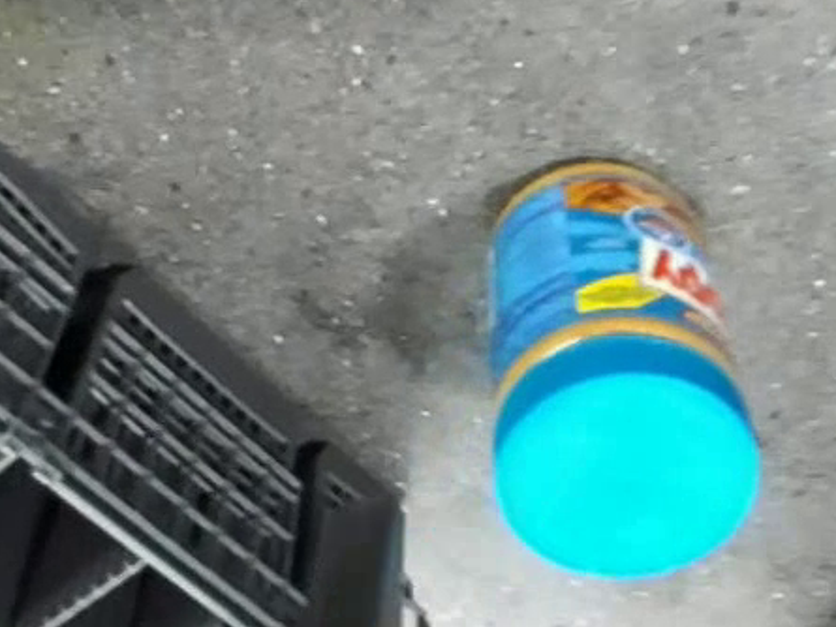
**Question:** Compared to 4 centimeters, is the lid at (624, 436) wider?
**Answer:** Yes.

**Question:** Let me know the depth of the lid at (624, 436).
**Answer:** 362 millimeters.

